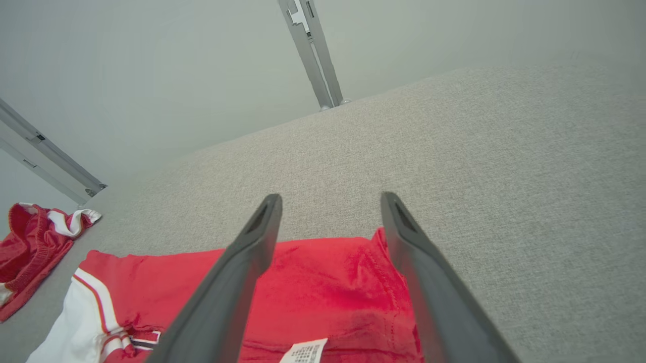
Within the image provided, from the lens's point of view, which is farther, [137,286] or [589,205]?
[137,286]

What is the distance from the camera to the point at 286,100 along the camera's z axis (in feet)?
2.481

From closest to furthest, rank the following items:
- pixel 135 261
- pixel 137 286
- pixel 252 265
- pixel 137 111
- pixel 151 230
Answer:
pixel 252 265 → pixel 137 286 → pixel 135 261 → pixel 151 230 → pixel 137 111

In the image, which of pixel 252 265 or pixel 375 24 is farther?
pixel 375 24

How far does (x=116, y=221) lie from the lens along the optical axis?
16.63 inches

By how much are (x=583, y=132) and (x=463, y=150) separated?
0.112 m

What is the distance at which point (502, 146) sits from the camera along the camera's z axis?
0.254 meters

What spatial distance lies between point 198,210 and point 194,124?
1.882ft

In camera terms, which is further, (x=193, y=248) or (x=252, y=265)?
(x=193, y=248)

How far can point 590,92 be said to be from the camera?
269mm

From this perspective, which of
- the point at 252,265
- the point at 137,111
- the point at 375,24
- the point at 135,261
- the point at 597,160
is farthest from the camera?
the point at 137,111

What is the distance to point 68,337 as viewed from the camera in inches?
10.22

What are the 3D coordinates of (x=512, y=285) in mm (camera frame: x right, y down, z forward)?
(135, 74, 173)

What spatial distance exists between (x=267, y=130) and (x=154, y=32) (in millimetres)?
469

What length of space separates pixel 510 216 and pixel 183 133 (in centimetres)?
91.3

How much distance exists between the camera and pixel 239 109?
77.7 centimetres

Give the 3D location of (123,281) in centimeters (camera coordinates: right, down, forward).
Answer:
(-22.7, 11.5, 27.7)

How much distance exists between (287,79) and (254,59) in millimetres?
103

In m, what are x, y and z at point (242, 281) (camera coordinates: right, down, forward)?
(-0.022, 0.028, 0.069)

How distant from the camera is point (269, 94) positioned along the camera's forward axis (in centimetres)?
74.4

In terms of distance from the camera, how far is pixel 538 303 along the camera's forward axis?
16.1 cm

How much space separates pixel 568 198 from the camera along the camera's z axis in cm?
19.8

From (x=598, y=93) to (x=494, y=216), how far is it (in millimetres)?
219
